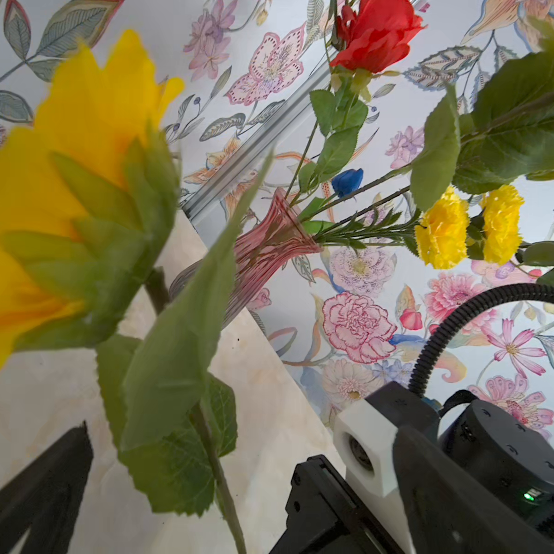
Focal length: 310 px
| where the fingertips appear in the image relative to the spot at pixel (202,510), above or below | Above. |
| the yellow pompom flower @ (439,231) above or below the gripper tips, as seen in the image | Above. |
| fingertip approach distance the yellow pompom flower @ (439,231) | 7.3 inches. |
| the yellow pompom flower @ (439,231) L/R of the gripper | Right. |
